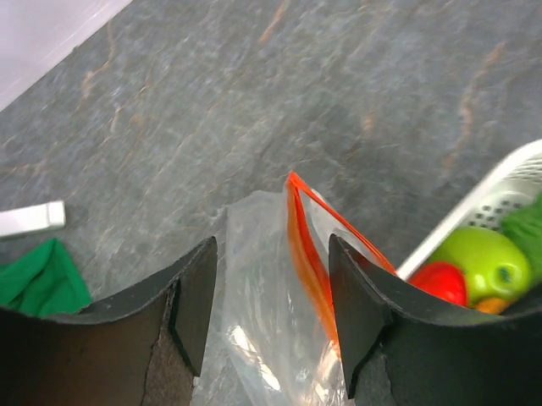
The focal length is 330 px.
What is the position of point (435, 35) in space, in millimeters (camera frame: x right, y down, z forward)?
(192, -202, 395)

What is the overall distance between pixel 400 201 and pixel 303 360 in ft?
0.67

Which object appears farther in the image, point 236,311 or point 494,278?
point 236,311

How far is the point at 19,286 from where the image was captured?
0.35 metres

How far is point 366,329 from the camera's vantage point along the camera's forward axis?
0.09m

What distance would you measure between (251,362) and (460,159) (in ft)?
1.07

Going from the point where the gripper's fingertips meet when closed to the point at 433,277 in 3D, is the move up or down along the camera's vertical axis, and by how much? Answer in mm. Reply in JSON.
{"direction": "down", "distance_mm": 40}

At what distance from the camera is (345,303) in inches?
4.66

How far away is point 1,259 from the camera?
0.40 m

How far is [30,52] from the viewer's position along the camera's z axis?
16.52 inches

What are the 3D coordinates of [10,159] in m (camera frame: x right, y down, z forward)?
(-0.344, -0.058, 0.425)

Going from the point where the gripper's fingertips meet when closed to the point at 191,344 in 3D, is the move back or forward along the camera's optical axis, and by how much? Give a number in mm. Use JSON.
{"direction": "back", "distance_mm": 44}

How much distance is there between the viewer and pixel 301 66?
0.41 meters

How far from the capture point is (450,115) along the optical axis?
0.38 metres

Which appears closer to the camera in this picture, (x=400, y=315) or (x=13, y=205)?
(x=400, y=315)

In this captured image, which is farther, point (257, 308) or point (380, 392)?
point (257, 308)

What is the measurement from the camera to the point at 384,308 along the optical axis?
0.08 m

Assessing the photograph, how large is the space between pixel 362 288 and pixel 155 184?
0.36m

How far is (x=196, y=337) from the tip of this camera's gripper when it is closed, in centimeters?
5.2

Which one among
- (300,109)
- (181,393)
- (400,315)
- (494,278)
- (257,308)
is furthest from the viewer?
(300,109)

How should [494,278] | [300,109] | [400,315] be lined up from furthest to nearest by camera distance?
[300,109] → [494,278] → [400,315]

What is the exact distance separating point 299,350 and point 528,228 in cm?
25.6

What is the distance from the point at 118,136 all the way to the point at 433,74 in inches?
15.36

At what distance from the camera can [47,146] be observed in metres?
0.42

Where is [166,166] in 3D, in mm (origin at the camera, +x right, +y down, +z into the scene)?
(-134, -46, 405)

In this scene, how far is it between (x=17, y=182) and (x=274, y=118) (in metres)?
0.34

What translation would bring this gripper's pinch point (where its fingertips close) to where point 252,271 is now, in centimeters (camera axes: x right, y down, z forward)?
(-2.5, 5.8, 22.9)
